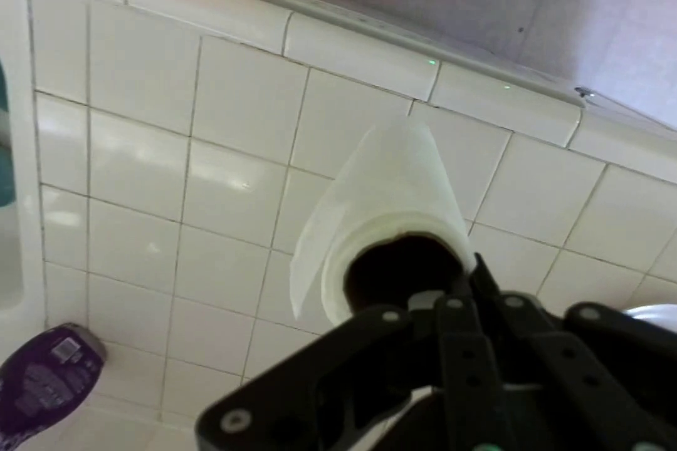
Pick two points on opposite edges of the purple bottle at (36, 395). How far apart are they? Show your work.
Physical span ≈ 9.9 cm
Edges: (7, 359), (58, 421)
Apparent span = sqrt((58 - 7)^2 + (421 - 359)^2) = 80 px
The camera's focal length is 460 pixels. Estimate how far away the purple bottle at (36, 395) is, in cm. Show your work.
Distance = focal length * physical span / apparent span = 460 * 9.9 / 80 = 56.9 cm
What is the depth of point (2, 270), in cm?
70.4
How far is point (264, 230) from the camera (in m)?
0.562
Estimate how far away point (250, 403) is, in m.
0.090
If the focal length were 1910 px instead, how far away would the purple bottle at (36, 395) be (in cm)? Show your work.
Distance = focal length * physical span / apparent span = 1910 * 9.9 / 80 = 236.4 cm
